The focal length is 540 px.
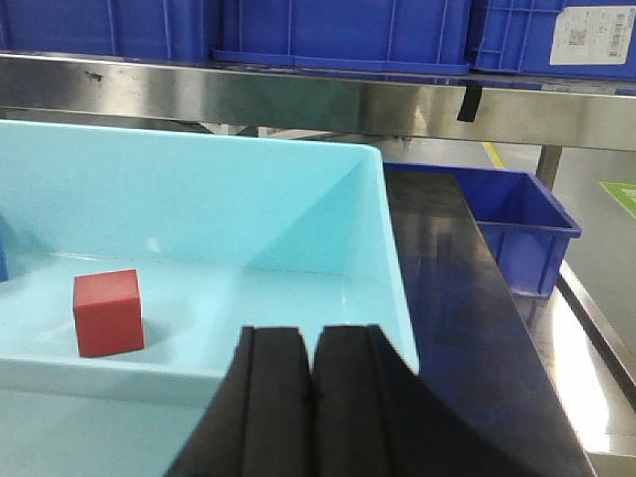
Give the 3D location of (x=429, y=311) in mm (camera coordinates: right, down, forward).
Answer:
(75, 49, 374)

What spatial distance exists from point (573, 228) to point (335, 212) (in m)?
0.88

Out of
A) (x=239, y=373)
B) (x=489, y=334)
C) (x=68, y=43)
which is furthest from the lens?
(x=68, y=43)

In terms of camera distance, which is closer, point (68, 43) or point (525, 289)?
point (68, 43)

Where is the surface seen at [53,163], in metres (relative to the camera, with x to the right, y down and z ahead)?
(-0.186, -0.053, 0.380)

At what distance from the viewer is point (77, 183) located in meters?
0.39

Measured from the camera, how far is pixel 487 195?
1348 mm

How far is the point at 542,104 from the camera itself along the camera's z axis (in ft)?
1.85

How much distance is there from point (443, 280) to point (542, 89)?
29.7 cm

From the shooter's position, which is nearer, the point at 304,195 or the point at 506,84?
the point at 304,195

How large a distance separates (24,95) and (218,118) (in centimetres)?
21.7

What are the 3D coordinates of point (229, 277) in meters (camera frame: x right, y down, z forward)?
(-0.063, 0.028, 0.390)

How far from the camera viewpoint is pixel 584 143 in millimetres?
577

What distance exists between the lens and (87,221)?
397 millimetres

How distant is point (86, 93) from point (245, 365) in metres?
0.57

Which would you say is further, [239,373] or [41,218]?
[41,218]

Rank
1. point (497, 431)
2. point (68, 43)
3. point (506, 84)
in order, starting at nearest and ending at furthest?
point (497, 431), point (506, 84), point (68, 43)

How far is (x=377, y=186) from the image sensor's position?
31.7 cm

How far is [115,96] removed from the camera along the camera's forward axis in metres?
0.59

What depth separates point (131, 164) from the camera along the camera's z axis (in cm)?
37.6

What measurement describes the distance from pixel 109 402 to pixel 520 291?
1.08 metres

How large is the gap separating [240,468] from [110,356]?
0.833 ft

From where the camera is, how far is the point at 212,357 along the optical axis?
12.23 inches
